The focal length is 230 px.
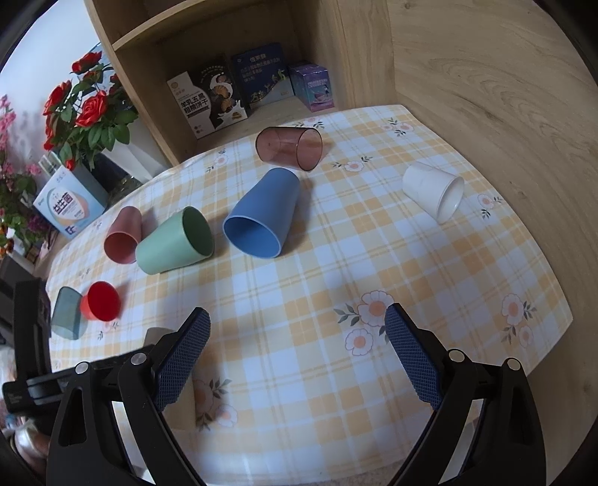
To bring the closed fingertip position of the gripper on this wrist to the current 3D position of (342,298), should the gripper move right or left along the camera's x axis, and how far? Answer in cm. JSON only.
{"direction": "right", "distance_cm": 4.8}

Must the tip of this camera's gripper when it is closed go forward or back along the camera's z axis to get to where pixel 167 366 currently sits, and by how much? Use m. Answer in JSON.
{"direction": "back", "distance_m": 0.061}

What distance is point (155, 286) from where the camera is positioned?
0.297 m

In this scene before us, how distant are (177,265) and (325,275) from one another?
0.190m

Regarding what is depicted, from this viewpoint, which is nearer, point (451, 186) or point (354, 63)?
point (451, 186)

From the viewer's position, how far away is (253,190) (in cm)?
26.6

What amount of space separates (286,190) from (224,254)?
0.118 m

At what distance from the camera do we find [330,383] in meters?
0.186

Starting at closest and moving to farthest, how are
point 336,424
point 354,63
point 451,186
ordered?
point 336,424 < point 451,186 < point 354,63

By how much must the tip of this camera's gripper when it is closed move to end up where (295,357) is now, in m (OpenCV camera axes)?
(-0.001, 0.070, 0.078)

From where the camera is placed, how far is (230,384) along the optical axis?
0.202m

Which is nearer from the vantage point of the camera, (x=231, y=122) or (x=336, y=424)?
(x=336, y=424)

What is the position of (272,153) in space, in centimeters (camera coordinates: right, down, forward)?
(-3.7, -15.3, 34.9)

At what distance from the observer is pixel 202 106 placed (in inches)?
21.04

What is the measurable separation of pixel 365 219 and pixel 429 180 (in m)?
0.095

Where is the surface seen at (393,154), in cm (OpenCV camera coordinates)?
(16.6, -15.8, 34.0)

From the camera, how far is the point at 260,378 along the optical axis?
20.1cm

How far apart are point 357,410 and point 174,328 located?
0.230m

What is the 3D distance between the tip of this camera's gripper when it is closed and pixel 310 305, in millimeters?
108

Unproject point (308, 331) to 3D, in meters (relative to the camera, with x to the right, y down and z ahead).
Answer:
(0.013, 0.083, 0.219)

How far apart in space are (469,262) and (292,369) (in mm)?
230

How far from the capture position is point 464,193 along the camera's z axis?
10.44 inches

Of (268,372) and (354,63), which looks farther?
(354,63)

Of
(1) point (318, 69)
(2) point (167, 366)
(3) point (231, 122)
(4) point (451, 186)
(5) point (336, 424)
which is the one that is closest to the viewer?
(2) point (167, 366)

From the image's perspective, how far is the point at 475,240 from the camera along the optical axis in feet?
0.735

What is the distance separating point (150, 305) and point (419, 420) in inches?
14.06

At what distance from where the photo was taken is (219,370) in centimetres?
21.3
